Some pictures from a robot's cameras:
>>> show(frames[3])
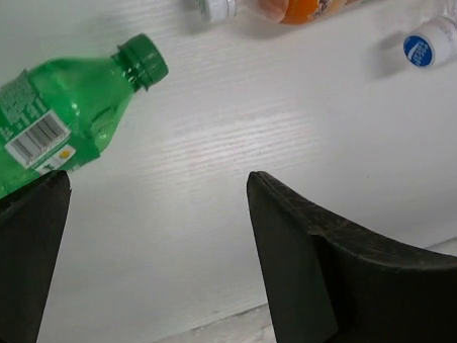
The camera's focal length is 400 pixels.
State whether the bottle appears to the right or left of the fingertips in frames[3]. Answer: Left.
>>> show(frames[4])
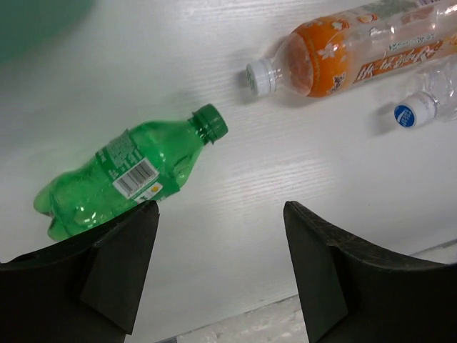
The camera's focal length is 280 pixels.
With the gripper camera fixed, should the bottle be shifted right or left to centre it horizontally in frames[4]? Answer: Right.
